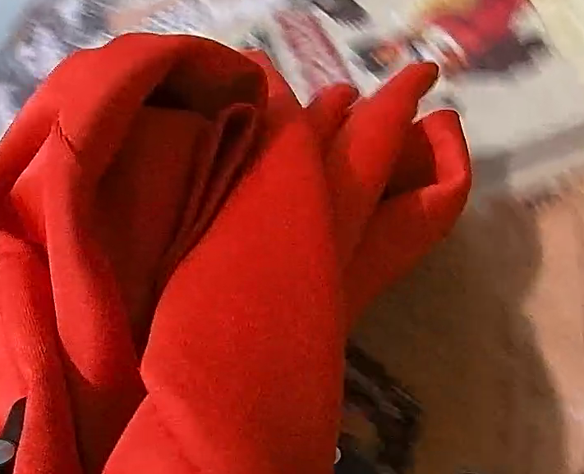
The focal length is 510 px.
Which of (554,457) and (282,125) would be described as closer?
(282,125)

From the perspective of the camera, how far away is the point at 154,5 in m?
0.569

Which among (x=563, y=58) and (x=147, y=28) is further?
(x=147, y=28)

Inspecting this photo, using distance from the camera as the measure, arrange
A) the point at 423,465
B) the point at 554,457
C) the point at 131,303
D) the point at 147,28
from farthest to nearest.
the point at 147,28 > the point at 423,465 > the point at 554,457 > the point at 131,303

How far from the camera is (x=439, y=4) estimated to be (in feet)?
1.286

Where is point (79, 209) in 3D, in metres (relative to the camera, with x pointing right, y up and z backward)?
(-0.043, 0.006, -0.095)

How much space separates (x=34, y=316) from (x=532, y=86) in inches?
11.95

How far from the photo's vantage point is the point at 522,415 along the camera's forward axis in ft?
0.572

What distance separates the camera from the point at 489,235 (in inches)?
8.48

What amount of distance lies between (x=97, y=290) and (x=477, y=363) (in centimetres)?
16.0

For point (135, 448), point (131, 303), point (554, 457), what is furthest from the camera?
point (554, 457)

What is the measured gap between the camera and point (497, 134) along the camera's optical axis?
25.8cm

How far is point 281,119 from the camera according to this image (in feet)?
0.428

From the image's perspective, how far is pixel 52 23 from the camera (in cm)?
60.4

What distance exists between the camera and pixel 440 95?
1.040 feet

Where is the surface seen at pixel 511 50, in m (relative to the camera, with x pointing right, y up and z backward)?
(0.169, 0.131, -0.330)

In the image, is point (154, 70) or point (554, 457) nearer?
point (154, 70)

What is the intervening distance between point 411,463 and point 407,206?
10.2cm

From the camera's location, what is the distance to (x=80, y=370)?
8.5 centimetres

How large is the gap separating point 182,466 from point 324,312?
0.136 ft

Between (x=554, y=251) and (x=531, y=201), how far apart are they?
2.7 cm

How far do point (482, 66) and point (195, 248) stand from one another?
30.2 centimetres

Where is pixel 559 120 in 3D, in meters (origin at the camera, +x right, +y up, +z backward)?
(0.152, 0.061, -0.247)
